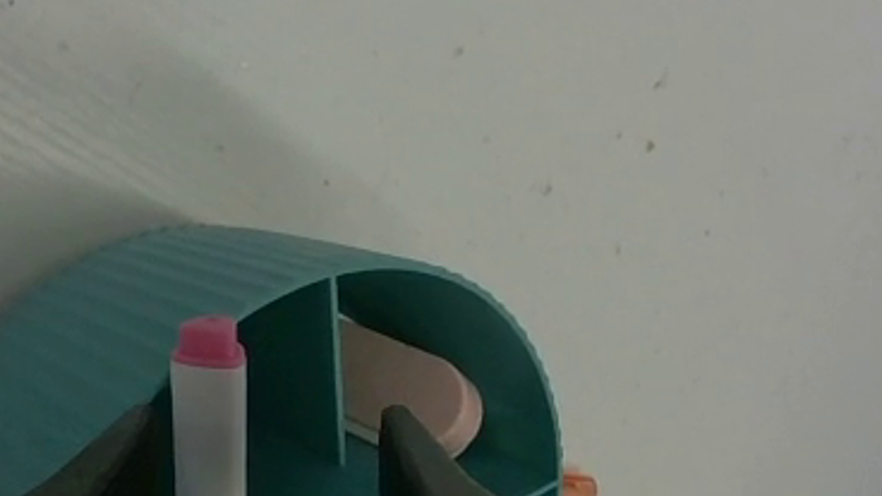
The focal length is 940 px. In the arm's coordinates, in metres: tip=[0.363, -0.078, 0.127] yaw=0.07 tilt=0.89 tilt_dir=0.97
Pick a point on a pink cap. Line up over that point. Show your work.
Pink cap: at (207, 339)
Where the gripper would land: (202, 439)
Error right in the picture ≈ 0.002 m
Error up in the picture ≈ 0.017 m
Picture right, in the arm's axes = (cos(yaw), sin(yaw)) = (cos(0.07), sin(0.07)) = (0.998, 0.070)
Picture up, in the arm's axes = (-sin(yaw), cos(yaw)) = (-0.070, 0.998)
Move = error right × picture right + error up × picture up = 0.002 × (0.998, 0.070) + 0.017 × (-0.070, 0.998) = (0.001, 0.017) m
Goal = tip + move = (0.363, -0.078) + (0.001, 0.017) = (0.364, -0.061) m
Distance to move = √(0.001² + 0.017²) = 0.017 m
Lined up already (within 0.02 m)? 0.017 < 0.02, so yes
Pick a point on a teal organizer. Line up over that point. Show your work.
Teal organizer: at (80, 351)
Where the gripper would land: (202, 439)
Error right in the picture ≈ -0.001 m
Error up in the picture ≈ 0.006 m
Picture right, in the arm's axes = (cos(yaw), sin(yaw)) = (cos(0.07), sin(0.07)) = (0.998, 0.070)
Picture up, in the arm's axes = (-sin(yaw), cos(yaw)) = (-0.070, 0.998)
Move = error right × picture right + error up × picture up = -0.001 × (0.998, 0.070) + 0.006 × (-0.070, 0.998) = (-0.001, 0.006) m
Goal = tip + move = (0.363, -0.078) + (-0.001, 0.006) = (0.362, -0.072) m
Distance to move = √((-0.001)² + 0.006²) = 0.006 m
Lined up already (within 0.02 m)? 0.006 < 0.02, so yes
